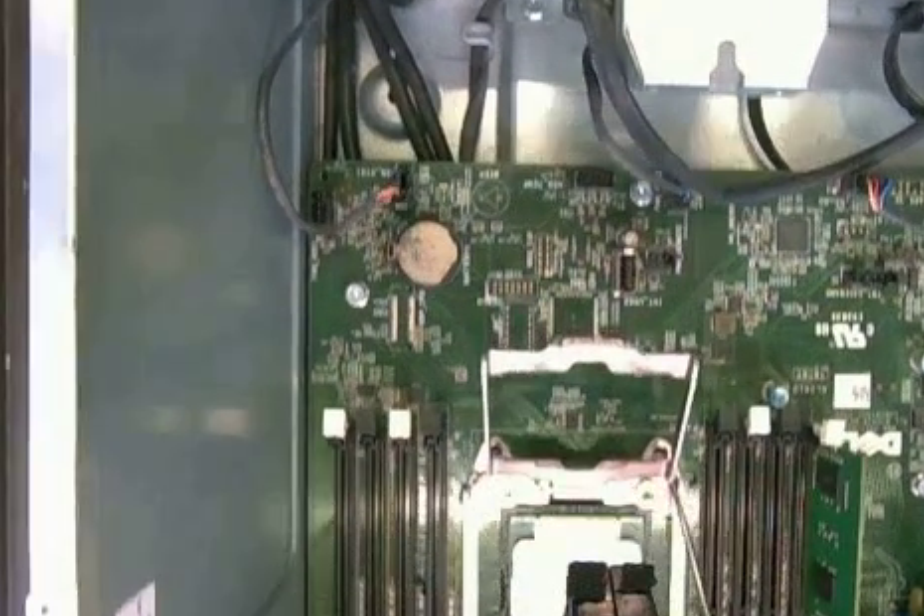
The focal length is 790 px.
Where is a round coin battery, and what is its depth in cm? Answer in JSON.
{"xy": [424, 249], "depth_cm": 25.7}
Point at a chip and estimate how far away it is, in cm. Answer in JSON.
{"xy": [537, 569], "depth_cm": 26.0}
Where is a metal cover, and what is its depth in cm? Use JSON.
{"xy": [587, 352], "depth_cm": 26.6}
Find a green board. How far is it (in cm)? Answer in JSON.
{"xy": [825, 263], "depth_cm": 26.8}
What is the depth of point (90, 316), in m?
0.121
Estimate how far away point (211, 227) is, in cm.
18.9
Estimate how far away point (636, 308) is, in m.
0.267
